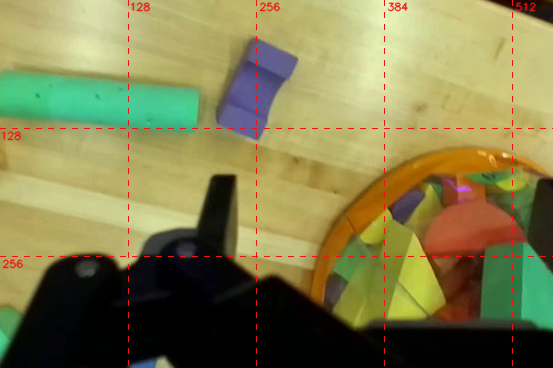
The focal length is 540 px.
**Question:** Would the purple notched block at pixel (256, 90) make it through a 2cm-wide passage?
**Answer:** No

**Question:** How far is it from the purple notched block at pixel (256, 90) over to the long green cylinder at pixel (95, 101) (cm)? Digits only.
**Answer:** 12.5

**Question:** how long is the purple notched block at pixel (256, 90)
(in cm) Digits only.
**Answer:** 7.5

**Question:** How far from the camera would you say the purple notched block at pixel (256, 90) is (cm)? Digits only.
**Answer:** 44.0

